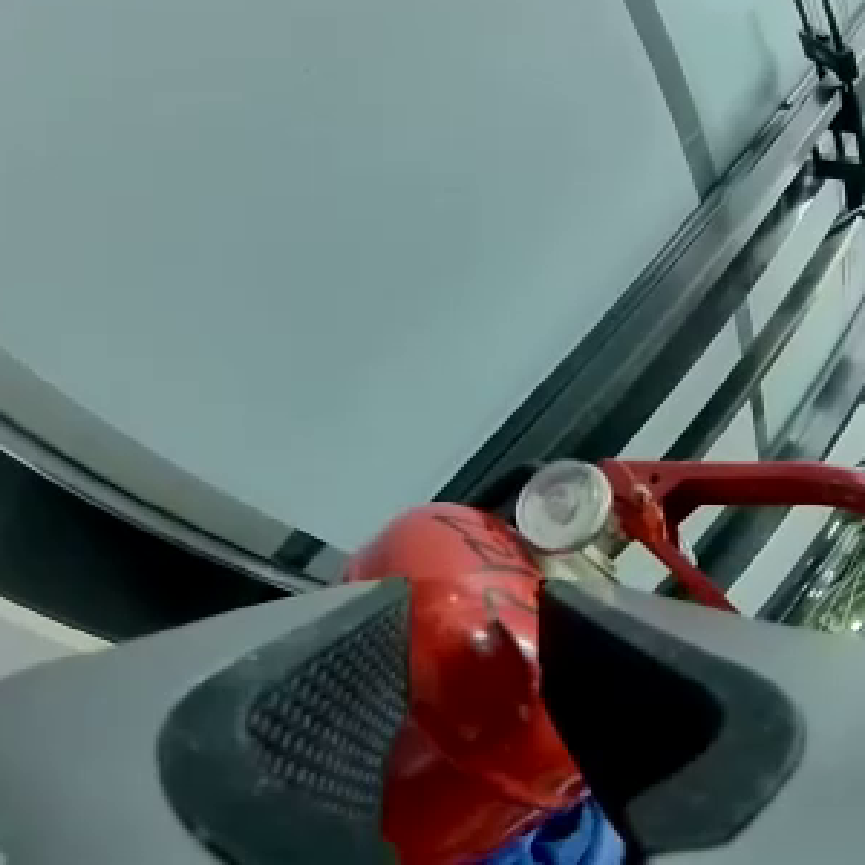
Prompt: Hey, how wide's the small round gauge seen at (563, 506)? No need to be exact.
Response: 3 cm

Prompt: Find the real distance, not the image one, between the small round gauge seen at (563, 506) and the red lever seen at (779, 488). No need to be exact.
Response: 7 cm

